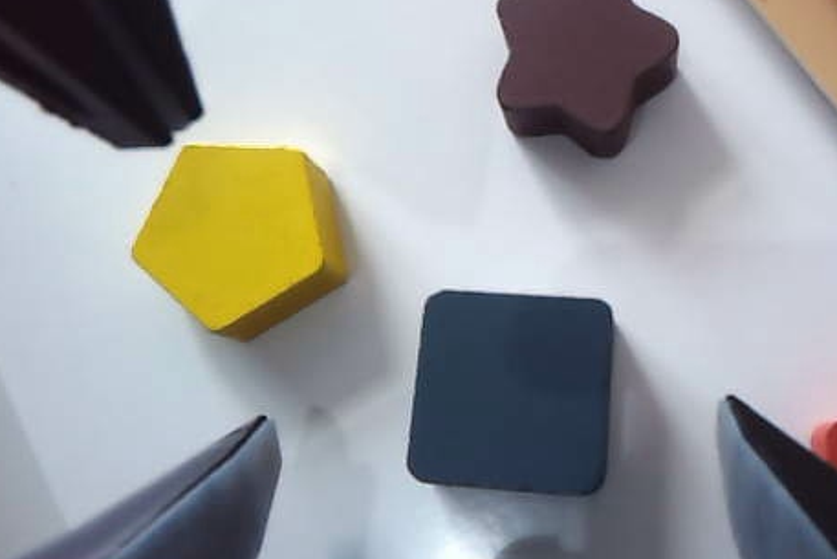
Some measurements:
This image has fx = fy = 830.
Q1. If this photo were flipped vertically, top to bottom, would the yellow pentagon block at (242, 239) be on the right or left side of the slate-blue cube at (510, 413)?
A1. left

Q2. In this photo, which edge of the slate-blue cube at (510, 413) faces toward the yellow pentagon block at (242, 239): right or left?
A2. left

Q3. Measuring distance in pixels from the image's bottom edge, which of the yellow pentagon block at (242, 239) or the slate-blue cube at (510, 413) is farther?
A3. the yellow pentagon block

